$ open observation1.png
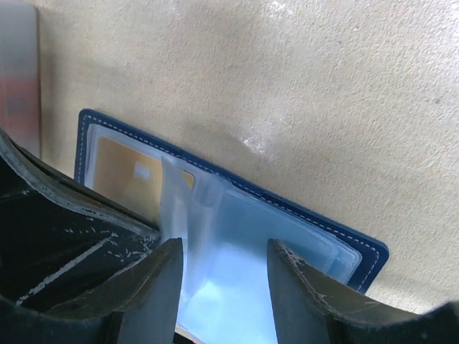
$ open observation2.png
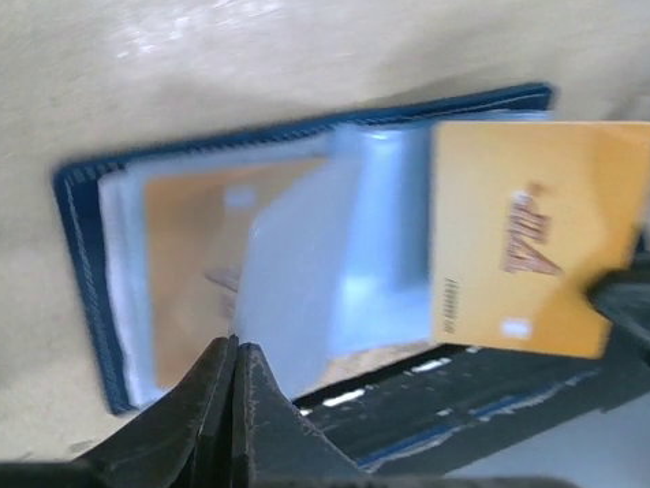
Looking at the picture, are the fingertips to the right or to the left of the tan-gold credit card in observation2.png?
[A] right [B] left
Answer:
[B] left
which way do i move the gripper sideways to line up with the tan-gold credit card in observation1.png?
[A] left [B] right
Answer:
[A] left
